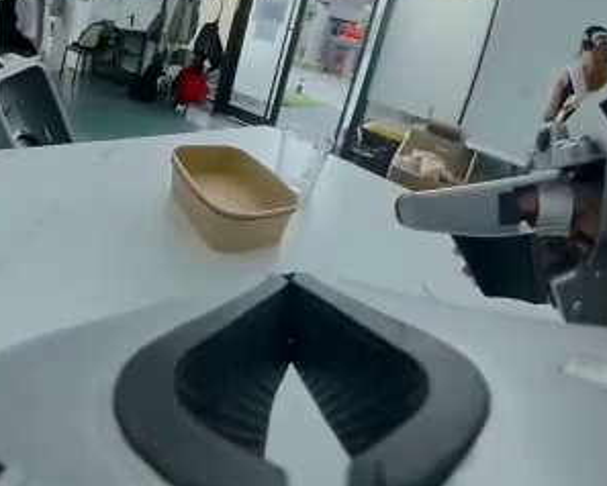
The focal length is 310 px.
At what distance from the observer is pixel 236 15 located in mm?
2678

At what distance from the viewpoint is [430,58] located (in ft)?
7.839

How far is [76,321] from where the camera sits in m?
0.208

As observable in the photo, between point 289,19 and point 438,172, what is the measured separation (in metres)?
2.231

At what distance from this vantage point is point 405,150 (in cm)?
215.0

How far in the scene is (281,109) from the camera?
122.36 inches

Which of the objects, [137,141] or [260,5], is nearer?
[137,141]

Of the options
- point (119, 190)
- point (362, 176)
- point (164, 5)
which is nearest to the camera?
point (119, 190)

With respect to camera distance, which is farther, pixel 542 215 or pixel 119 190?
pixel 119 190

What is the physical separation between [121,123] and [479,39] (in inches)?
131.58

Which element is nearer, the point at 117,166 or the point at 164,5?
the point at 117,166

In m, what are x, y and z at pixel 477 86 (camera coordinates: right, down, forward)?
(1.539, -1.229, 2.245)

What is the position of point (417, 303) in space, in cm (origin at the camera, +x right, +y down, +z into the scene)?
(12.6, 7.1, 35.4)

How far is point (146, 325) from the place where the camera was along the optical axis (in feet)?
0.746

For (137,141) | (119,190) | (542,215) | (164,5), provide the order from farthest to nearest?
(164,5) → (137,141) → (119,190) → (542,215)

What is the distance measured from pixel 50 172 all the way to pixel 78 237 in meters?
0.142

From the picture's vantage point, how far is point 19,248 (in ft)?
0.743

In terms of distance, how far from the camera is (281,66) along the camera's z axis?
2.853 m

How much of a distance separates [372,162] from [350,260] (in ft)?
7.610

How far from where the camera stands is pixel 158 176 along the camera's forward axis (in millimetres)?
411

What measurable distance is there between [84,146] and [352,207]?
0.448m

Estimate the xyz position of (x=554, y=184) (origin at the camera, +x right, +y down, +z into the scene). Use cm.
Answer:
(14.3, -2.2, 15.2)

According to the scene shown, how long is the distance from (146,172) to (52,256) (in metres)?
0.207
